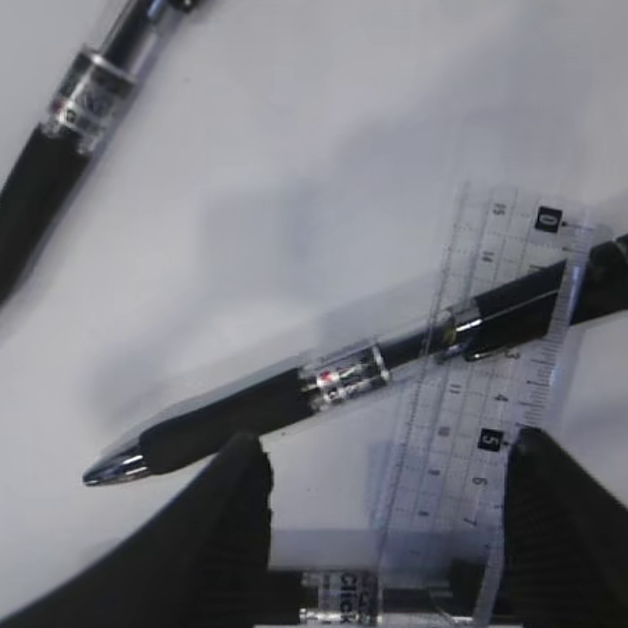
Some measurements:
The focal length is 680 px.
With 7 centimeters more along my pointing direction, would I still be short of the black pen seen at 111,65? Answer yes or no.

no

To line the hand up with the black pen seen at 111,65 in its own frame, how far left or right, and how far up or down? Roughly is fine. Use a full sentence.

The sideways and vertical offset from the gripper's axis to the black pen seen at 111,65 is 0.05 meters left and 0.06 meters up.

